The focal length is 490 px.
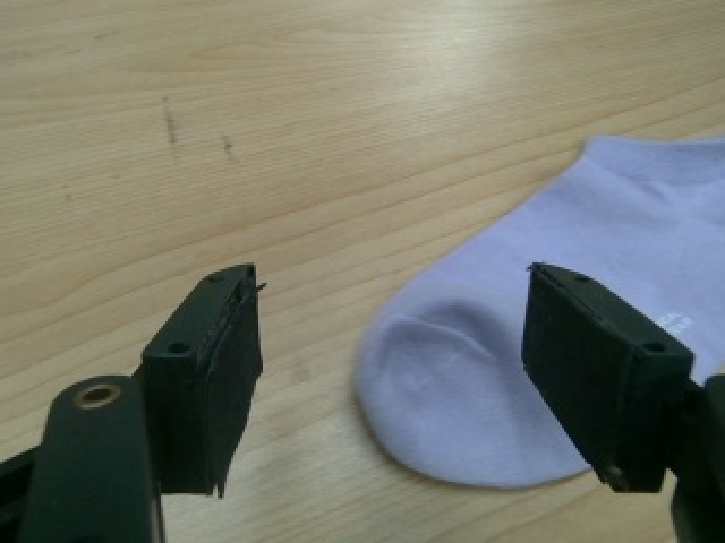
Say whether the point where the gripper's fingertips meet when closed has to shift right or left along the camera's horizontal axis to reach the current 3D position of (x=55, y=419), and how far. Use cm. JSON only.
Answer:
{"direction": "left", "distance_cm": 4.3}

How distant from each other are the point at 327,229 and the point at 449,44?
0.415 feet

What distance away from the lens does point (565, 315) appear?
87 mm

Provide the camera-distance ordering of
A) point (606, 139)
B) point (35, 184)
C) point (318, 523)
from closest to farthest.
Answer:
1. point (318, 523)
2. point (35, 184)
3. point (606, 139)

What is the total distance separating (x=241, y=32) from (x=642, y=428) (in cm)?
23.9

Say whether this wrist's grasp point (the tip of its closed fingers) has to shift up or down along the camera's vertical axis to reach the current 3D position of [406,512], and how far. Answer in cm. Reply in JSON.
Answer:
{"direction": "down", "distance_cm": 5.8}

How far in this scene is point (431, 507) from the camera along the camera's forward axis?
0.136 meters

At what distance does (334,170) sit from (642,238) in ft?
0.383

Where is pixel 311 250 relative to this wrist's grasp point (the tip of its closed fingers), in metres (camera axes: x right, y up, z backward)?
(-0.023, 0.015, -0.062)

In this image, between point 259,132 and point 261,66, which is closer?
point 259,132

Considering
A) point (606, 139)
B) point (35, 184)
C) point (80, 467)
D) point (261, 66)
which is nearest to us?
point (80, 467)

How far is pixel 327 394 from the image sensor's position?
0.492 feet

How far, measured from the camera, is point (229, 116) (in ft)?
0.682

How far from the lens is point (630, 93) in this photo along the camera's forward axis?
9.09 inches

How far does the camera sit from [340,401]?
5.87 inches

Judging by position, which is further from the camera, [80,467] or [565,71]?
[565,71]

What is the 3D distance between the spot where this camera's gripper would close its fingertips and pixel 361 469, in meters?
0.056

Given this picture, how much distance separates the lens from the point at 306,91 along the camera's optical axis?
218mm

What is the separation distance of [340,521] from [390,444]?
0.080 feet

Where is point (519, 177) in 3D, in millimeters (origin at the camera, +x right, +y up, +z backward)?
(63, 38, -200)

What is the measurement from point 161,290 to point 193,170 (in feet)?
0.176

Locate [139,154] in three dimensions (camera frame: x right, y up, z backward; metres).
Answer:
(-0.090, 0.047, -0.194)

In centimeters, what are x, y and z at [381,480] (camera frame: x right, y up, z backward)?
(0.5, -5.9, -13.8)

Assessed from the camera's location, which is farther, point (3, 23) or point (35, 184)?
point (3, 23)

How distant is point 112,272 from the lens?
6.54 inches

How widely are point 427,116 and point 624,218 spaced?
0.292 feet

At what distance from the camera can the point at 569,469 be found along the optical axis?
14.2cm
